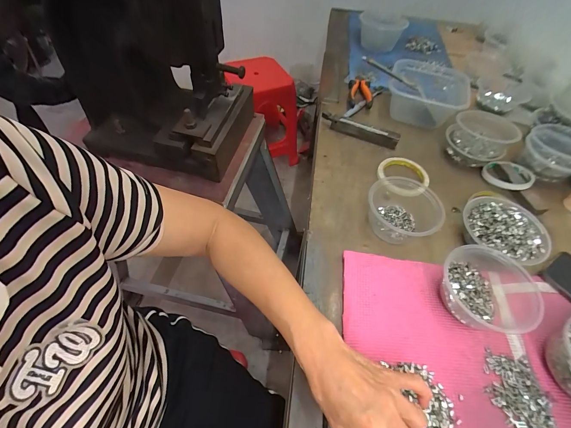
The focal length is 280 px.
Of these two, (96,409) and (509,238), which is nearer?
(96,409)

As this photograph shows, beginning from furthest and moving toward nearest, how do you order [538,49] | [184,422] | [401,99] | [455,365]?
[538,49]
[401,99]
[184,422]
[455,365]

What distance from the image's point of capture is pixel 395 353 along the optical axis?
0.351 meters

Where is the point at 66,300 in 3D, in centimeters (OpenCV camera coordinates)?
(-16.9, 6.6, 21.3)

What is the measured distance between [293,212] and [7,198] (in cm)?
138.4

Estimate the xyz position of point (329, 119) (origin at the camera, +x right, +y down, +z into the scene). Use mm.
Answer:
(97, -208, 610)

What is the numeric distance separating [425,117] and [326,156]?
265mm

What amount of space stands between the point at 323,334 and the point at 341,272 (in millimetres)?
145

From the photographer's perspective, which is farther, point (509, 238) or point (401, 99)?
point (401, 99)

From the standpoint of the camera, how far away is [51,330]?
209 mm

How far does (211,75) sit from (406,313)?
511mm

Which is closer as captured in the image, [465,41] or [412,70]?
[412,70]

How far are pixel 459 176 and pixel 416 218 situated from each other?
5.76 inches

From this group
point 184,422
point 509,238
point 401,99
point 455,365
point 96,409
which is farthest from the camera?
point 401,99

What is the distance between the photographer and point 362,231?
470mm

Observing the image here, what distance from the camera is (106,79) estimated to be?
0.503 metres

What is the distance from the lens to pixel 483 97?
71.4cm

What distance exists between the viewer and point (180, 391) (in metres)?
0.490

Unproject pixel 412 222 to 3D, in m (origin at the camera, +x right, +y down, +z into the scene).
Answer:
(0.220, 0.014, 0.479)

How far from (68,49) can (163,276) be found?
86.5cm

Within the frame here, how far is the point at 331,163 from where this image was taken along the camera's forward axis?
0.559 m

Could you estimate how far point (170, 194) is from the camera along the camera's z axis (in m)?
0.327

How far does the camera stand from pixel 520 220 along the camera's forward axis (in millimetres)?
431
